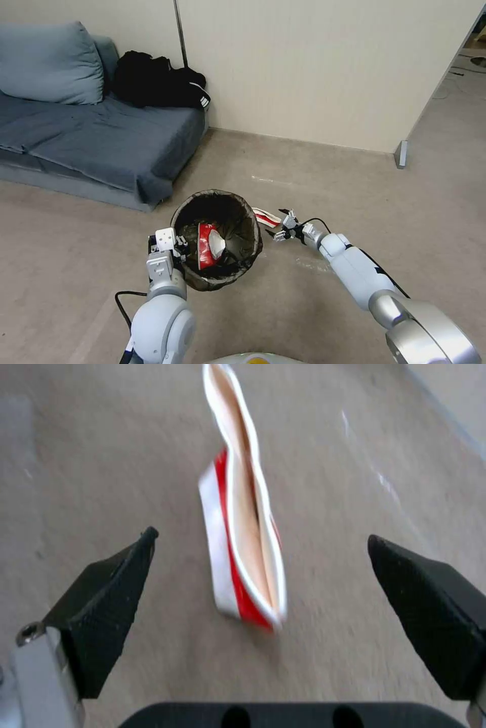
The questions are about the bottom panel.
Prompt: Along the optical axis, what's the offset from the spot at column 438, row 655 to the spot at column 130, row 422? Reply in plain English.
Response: Along the optical axis, the spot at column 130, row 422 lies beyond the spot at column 438, row 655 by 18.4cm.

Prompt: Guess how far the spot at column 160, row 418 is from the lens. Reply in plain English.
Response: Looking through the camera, the spot at column 160, row 418 is about 28.6cm away.

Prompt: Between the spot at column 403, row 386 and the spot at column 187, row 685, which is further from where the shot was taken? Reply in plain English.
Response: Between the spot at column 403, row 386 and the spot at column 187, row 685, the one that lies farther from the camera is the spot at column 403, row 386.

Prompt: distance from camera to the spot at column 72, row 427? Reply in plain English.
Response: In camera coordinates, the spot at column 72, row 427 has a depth of 24.0cm.

